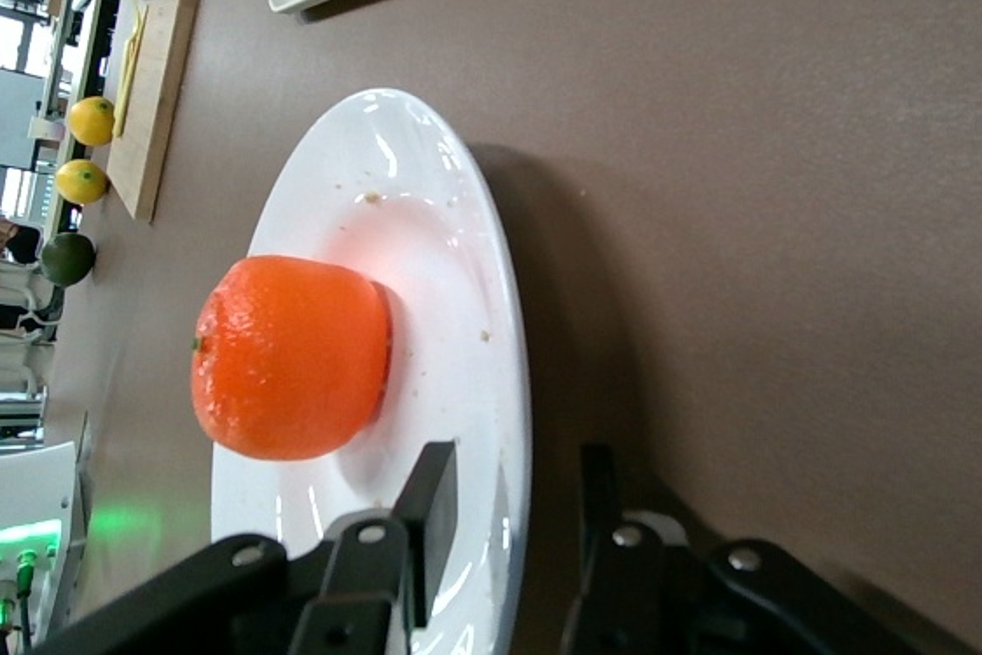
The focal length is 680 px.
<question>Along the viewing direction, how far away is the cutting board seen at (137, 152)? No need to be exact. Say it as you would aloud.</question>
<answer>thirty inches</answer>
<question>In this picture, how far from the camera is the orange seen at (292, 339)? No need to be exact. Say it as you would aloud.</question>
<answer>nine inches</answer>
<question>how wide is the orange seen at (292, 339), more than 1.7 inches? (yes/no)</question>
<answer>yes</answer>
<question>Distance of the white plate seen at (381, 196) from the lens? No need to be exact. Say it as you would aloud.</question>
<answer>ten inches</answer>
